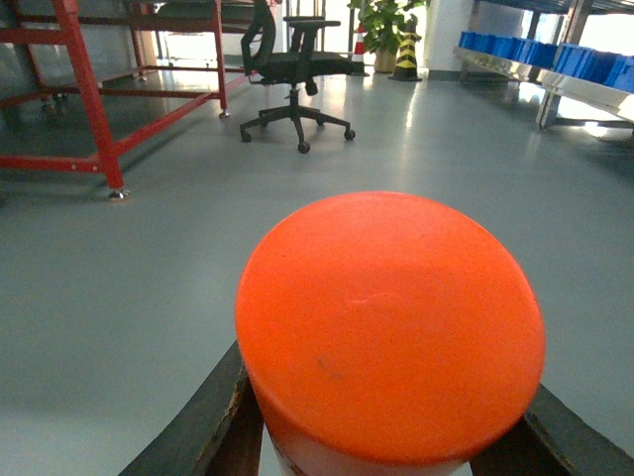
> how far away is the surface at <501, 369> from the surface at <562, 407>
1.9 cm
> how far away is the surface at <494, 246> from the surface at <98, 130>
162.5 cm
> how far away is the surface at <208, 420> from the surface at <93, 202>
168.5 cm
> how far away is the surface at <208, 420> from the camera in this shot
6.5 cm
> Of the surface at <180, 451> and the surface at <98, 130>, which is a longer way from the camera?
the surface at <98, 130>
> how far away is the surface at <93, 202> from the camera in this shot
150.7 cm
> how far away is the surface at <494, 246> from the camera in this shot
6.7 cm
